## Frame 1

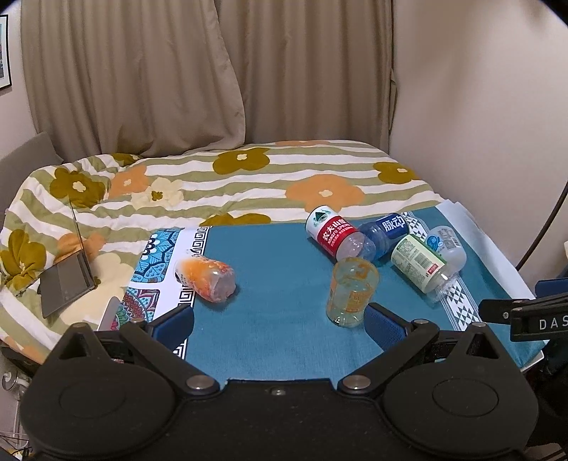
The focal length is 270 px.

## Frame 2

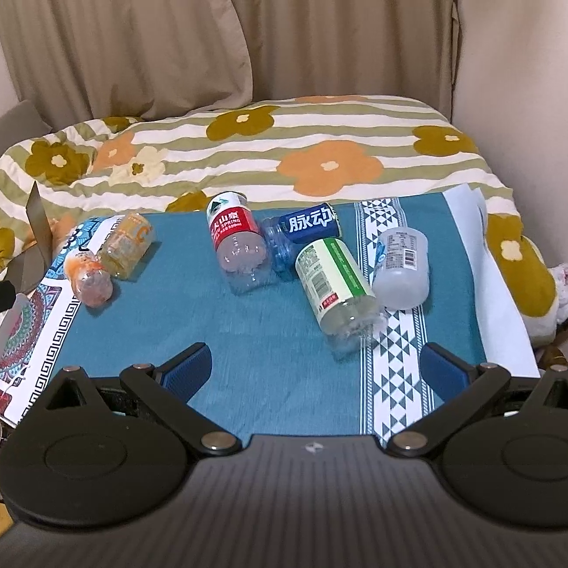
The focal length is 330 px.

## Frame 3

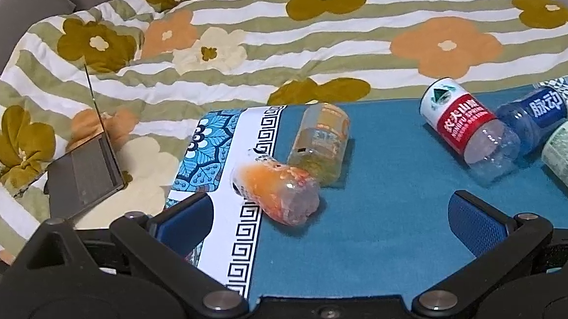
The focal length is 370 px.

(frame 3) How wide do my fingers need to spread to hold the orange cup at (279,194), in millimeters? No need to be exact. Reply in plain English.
Something like 56 mm.
